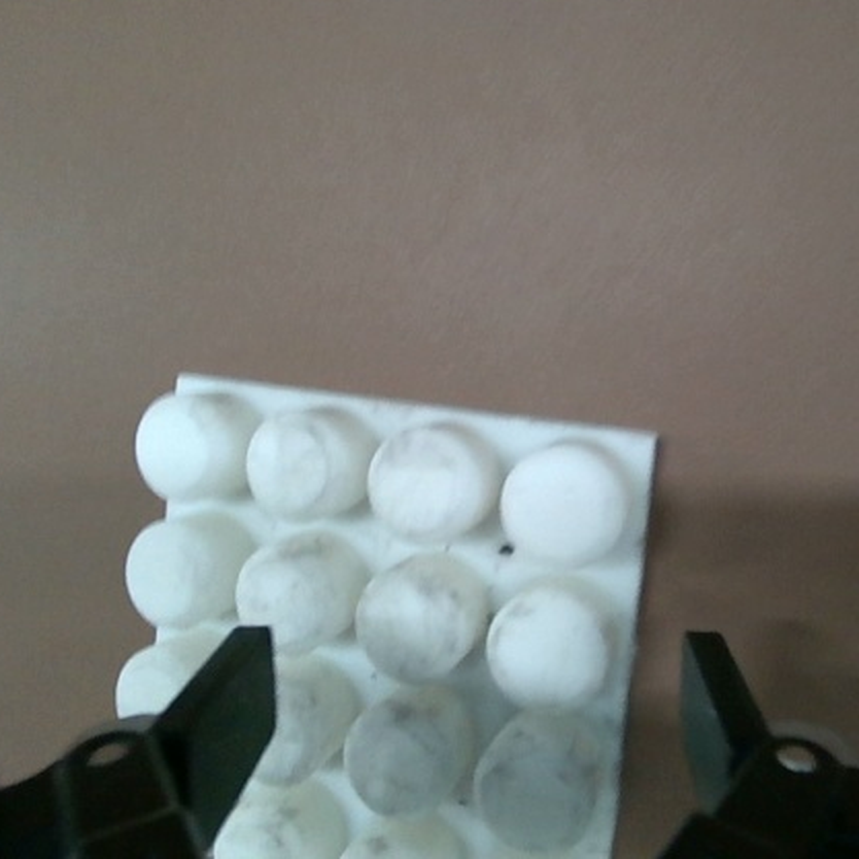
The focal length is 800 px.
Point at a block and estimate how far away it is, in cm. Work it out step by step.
Location: (437, 561)
Opposite edges: (137, 609), (630, 662)
Size in pixels = sqrt((630 - 137)^2 + (662 - 609)^2) = 496 px
Real size: about 11.8 cm
Depth = focal length * real size / size in pixels = 800 * 11.8 / 496 = 19.0 cm
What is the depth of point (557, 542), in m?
0.171
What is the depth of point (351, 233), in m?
0.206
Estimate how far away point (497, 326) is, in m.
0.195
